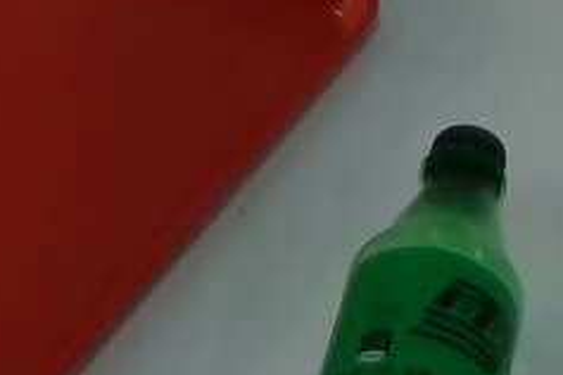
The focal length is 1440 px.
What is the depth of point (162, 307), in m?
0.54
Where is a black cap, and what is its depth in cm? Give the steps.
Location: (466, 150)
Edge pixels: (431, 150), (505, 164)
Apparent size = sqrt((505 - 431)^2 + (164 - 150)^2) = 75 px
Actual size: about 2.8 cm
Depth = focal length * actual size / apparent size = 1440 * 2.8 / 75 = 53.8 cm
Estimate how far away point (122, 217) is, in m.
0.57
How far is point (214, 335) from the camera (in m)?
0.53
